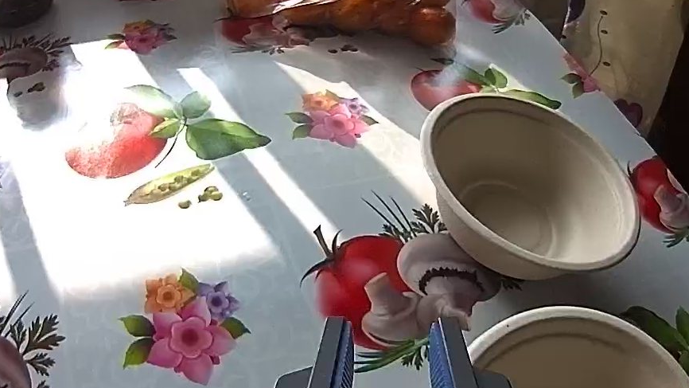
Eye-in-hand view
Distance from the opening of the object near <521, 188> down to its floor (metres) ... 0.05 m
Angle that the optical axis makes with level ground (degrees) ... 48°
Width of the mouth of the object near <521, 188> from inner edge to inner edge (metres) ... 0.12 m
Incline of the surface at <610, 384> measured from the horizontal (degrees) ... 58°
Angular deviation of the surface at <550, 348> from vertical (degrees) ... 38°
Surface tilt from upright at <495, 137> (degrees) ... 32°
